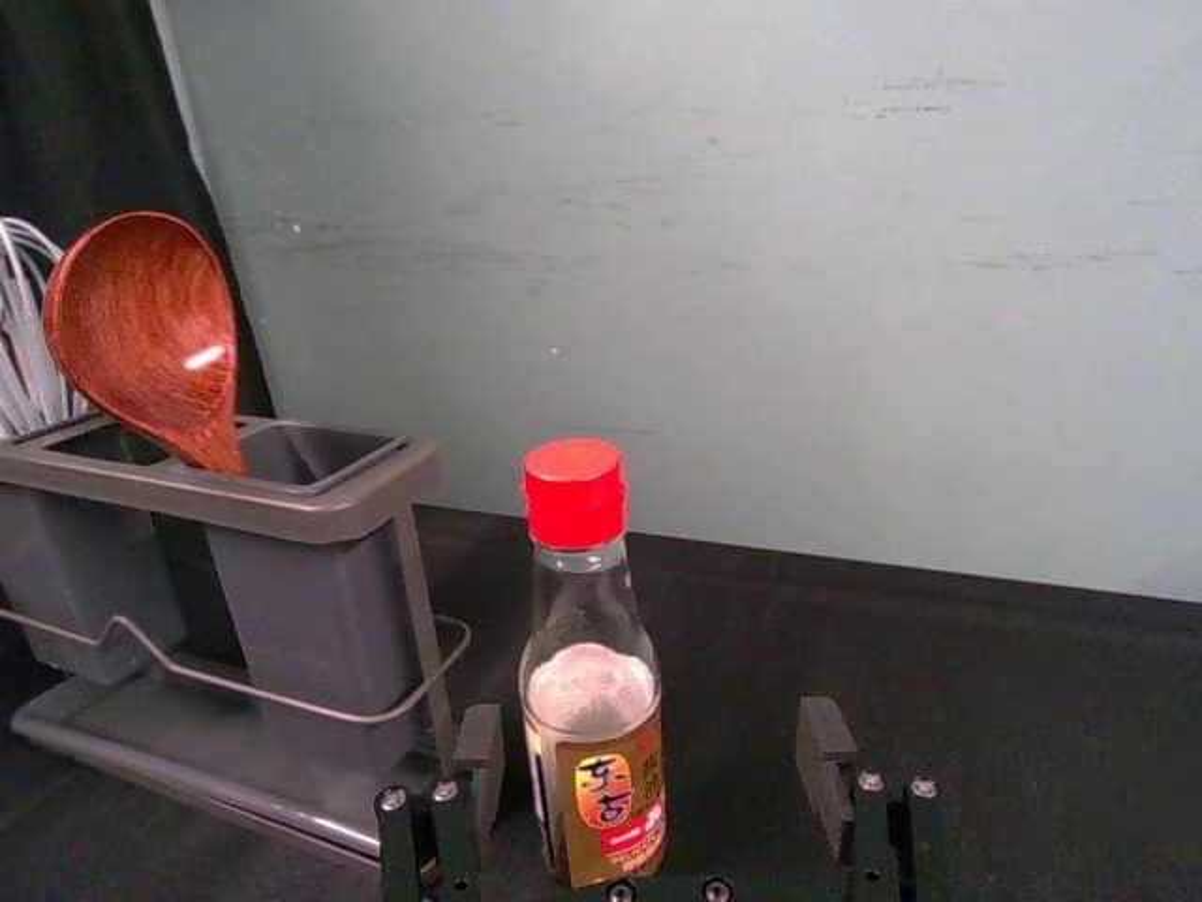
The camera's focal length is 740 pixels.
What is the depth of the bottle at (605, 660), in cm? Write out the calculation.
Physical size: about 4.4 cm
Endpoints: (521, 669), (655, 655)
Size in pixels = sqrt((655 - 521)^2 + (669 - 655)^2) = 135 px
Depth = focal length * physical size / size in pixels = 740 * 4.4 / 135 = 24.1 cm
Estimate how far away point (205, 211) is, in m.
0.89
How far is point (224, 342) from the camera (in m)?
0.25
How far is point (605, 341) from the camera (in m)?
0.81
